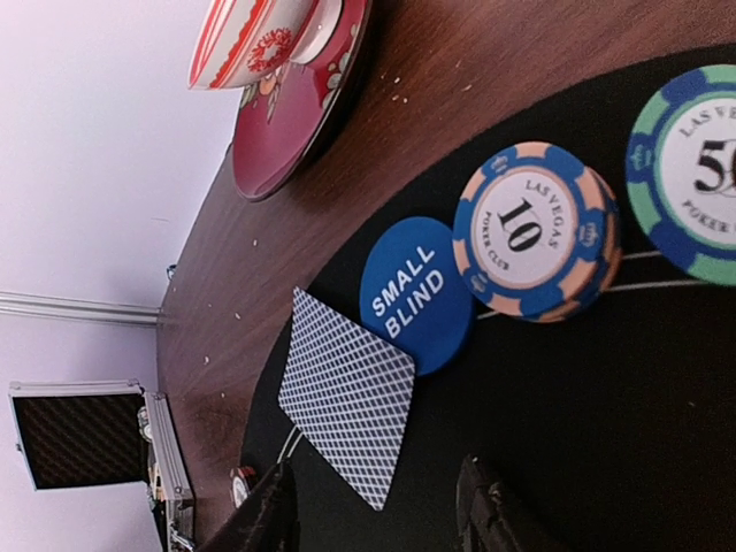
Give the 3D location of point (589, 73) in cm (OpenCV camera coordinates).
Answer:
(5.5, -5.2, 8.1)

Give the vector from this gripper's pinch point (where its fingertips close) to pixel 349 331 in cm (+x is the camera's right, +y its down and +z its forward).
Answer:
(-1.1, -3.3, 4.8)

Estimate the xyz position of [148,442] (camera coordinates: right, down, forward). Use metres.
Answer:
(-0.320, 0.240, 0.455)

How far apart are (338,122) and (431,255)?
100 millimetres

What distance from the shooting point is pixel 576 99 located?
3.22 inches

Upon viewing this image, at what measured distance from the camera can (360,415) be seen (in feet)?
0.439

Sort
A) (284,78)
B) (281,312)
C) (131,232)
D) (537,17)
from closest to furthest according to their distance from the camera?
1. (537,17)
2. (281,312)
3. (284,78)
4. (131,232)

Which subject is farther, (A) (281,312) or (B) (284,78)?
(B) (284,78)

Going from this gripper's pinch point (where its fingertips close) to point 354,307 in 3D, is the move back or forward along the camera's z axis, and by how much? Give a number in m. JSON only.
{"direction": "forward", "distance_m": 0.051}

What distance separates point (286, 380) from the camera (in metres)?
0.182

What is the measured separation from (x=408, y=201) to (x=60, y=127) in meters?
0.372

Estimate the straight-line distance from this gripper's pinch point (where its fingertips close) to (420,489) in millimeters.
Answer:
25

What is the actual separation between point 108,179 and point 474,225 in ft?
1.408

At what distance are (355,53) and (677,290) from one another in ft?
0.450

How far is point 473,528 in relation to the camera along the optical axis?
0.080 meters

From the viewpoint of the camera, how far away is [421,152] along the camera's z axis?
0.130 meters

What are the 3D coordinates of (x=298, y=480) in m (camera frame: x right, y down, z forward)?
(-0.036, 0.100, 0.168)

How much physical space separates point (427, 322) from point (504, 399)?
0.032 metres

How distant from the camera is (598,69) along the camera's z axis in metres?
0.079

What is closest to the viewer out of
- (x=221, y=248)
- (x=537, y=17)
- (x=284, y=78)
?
(x=537, y=17)

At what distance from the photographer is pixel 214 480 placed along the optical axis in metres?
0.290

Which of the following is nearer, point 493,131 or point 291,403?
point 493,131

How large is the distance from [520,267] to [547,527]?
0.065m

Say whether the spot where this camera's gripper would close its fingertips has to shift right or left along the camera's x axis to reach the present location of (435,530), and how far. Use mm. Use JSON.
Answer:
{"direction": "right", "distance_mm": 17}

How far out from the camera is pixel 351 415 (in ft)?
0.454

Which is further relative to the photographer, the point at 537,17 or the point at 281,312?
the point at 281,312

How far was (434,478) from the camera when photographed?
0.106 m
